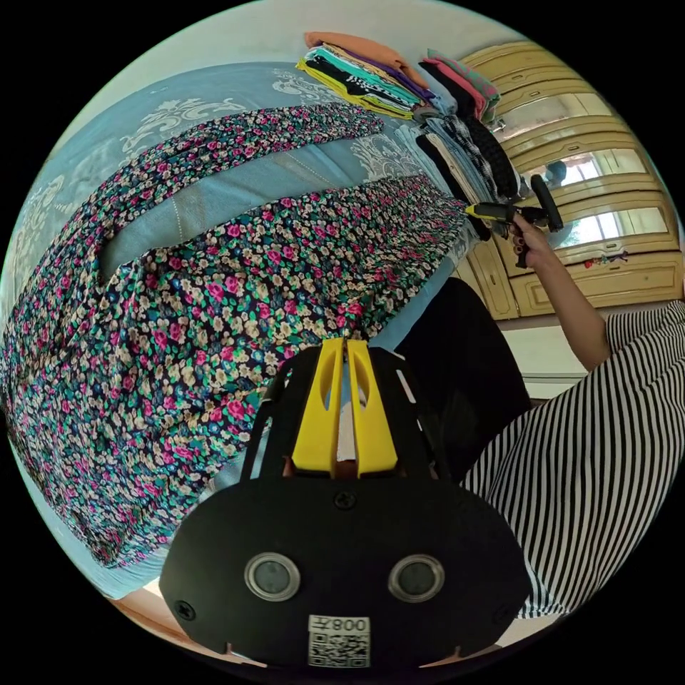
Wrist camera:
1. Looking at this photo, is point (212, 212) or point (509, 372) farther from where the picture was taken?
Point (509, 372)
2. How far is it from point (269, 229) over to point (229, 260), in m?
Approx. 0.063 meters
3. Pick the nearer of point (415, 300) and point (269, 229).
Point (269, 229)
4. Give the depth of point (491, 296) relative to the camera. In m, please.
Approx. 1.430 meters
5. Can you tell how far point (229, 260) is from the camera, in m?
Approx. 0.189 meters
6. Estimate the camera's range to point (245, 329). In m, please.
Approx. 0.196 meters
